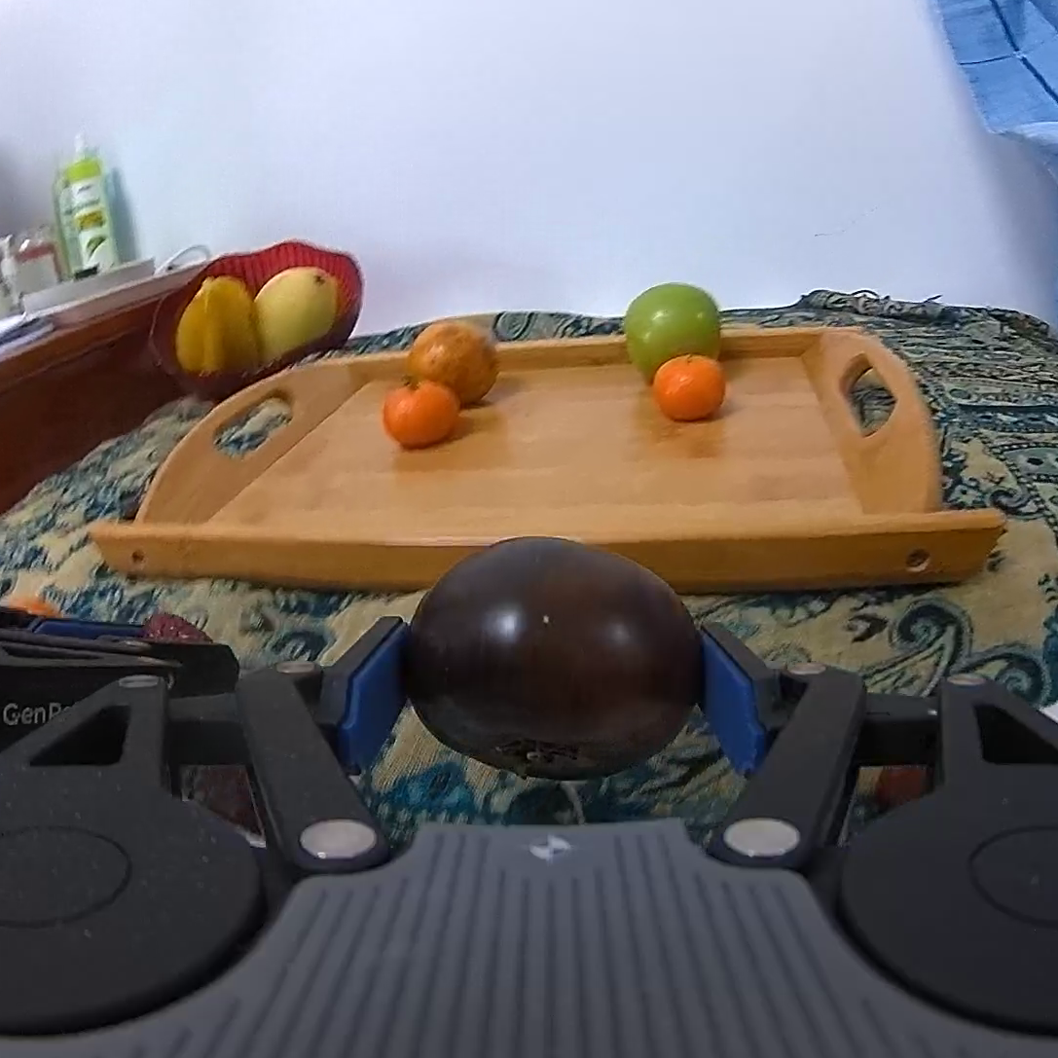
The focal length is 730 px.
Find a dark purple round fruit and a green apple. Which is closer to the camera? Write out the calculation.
Dark purple round fruit: at (553, 659), depth ≈ 11.2 cm
Green apple: at (672, 320), depth ≈ 39.8 cm
Depths: 11.2 < 39.8
Closer: dark purple round fruit
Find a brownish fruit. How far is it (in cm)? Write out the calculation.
Position in the image: (451, 351)
Endpoints: (418, 335), (494, 379)
Apparent size = √((494 - 418)² + (379 - 335)²) = 88 px
Real size ≈ 5.2 cm
Distance from the camera = focal length · real size / apparent size = 730 · 5.2 / 88 = 43.1 cm
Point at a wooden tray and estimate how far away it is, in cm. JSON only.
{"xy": [775, 492], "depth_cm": 28.9}
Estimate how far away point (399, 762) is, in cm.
19.9
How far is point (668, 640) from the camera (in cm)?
11.9
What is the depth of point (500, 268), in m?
0.804
